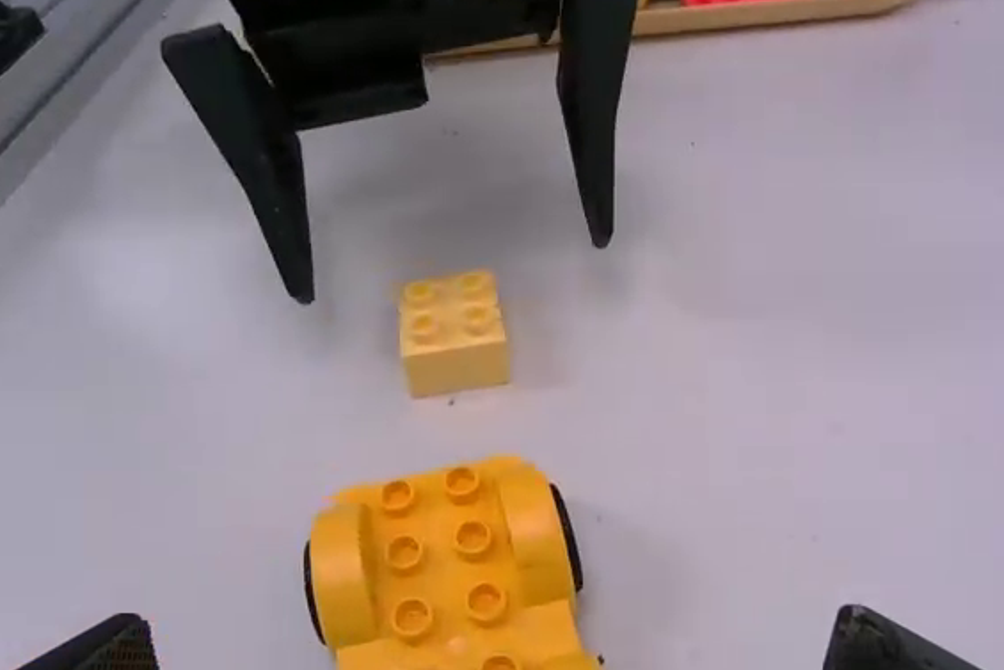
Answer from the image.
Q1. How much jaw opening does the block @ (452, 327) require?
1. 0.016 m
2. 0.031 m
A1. 2

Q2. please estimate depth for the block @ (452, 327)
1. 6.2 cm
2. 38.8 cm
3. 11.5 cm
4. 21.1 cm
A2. 4

